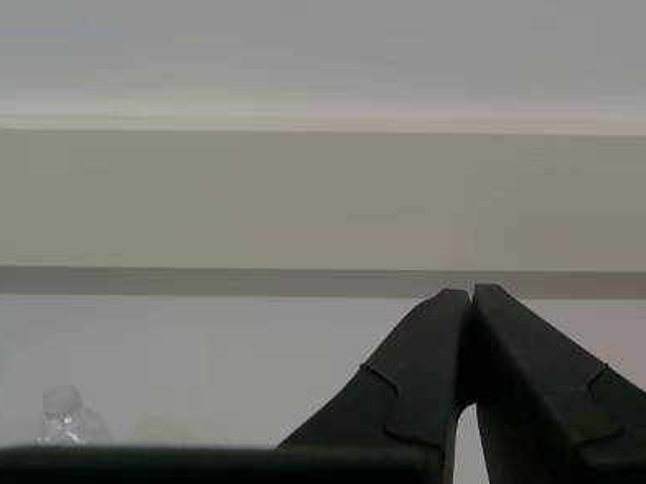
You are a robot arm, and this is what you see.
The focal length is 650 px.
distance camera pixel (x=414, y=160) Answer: 393 mm.
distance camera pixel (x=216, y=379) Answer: 490 mm.
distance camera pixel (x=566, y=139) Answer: 373 mm.
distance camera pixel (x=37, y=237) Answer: 482 mm.
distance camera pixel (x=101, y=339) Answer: 557 mm.
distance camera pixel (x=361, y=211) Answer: 419 mm.
